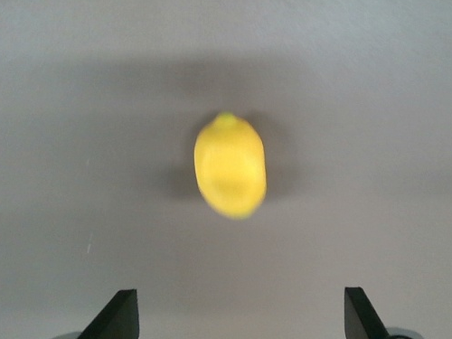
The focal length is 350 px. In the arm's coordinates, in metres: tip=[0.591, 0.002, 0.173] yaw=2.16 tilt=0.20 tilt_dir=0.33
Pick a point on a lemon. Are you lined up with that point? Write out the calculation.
Lemon: at (229, 149)
Spot straight below the gripper: (258, 188)
Error right in the image ≈ -0.023 m
Error up in the image ≈ 0.036 m
Image right, in the arm's axes = (cos(yaw), sin(yaw)) = (cos(2.16), sin(2.16)) = (-0.556, 0.831)
Image up, in the arm's axes = (-sin(yaw), cos(yaw)) = (-0.831, -0.556)
Move = error right × image right + error up × image up = -0.023 × (-0.556, 0.831) + 0.036 × (-0.831, -0.556) = (-0.017, -0.039) m
New position = tip + move = (0.591, 0.002) + (-0.017, -0.039) = (0.574, -0.037) m
Length of the move = √((-0.017)² + (-0.039)²) = 0.043 m
Lined up (within 0.02 m)? 0.043 ≥ 0.02, so no
